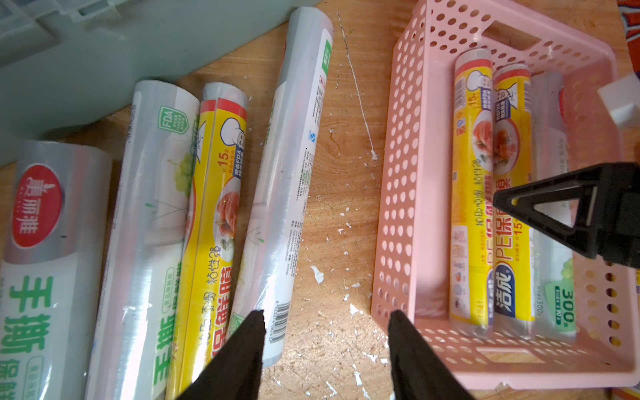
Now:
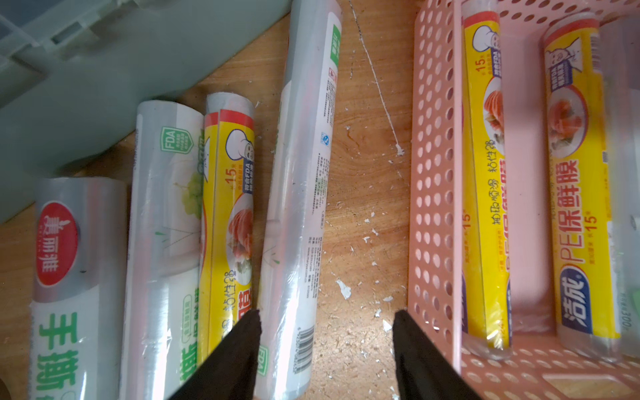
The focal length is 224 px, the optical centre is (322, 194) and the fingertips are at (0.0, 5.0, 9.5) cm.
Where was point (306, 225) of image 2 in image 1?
[290, 209]
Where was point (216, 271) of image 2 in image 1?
[201, 246]
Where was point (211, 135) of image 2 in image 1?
[207, 120]
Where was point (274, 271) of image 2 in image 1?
[258, 248]
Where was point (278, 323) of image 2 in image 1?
[258, 296]
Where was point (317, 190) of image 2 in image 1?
[302, 179]
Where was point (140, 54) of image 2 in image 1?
[150, 36]
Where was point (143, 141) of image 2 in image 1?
[140, 117]
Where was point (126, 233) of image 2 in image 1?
[109, 204]
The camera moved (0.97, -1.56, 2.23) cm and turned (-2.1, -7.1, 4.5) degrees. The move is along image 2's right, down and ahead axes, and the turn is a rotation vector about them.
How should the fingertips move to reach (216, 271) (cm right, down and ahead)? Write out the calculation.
Match in image 1: (201, 246)
Lens distortion: small
Corrected for the turn = (201, 246) rotated by (2.1, 7.1, -4.5) degrees = (239, 243)
Parallax in y = 243 - 271 = -28 px
Pixels from centre = 243 - 194 = 49 px
Depth = (focal length * move down - pixels from centre * move ahead) / parallax = (224 * (-1.56) - 49 * 2.23) / (-28) = (-349.44 - 109.27) / (-28) = -458.71 / (-28) = 16.4 cm
Right of the camera ~ -7.8 cm
Down from the camera ~ 5.3 cm
Offset = (right, down, depth) - fingertips = (-7.8, 5.3, 16.4) - (0.0, 5.0, 9.5) = (-7.8, 0.3, 6.9) cm
Is that point where the fingertips would close? no
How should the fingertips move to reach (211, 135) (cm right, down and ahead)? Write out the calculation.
Match in image 1: (207, 120)
Lens distortion: small
Corrected for the turn = (207, 120) rotated by (2.1, 7.1, -4.5) degrees = (234, 123)
Parallax in x = 234 - 211 = 23 px
Pixels from centre = 234 - 322 = -88 px
Depth = (focal length * move right - pixels from centre * move ahead) / parallax = (224 * 0.97 - (-88) * 2.23) / 23 = (217.28 - (-196.24)) / 23 = 413.52 / 23 = 18.0 cm
Right of the camera ~ -8.9 cm
Down from the camera ~ -4.4 cm
Offset = (right, down, depth) - fingertips = (-8.9, -4.4, 18.0) - (0.0, 5.0, 9.5) = (-8.9, -9.4, 8.5) cm
Is that point where the fingertips would close? no
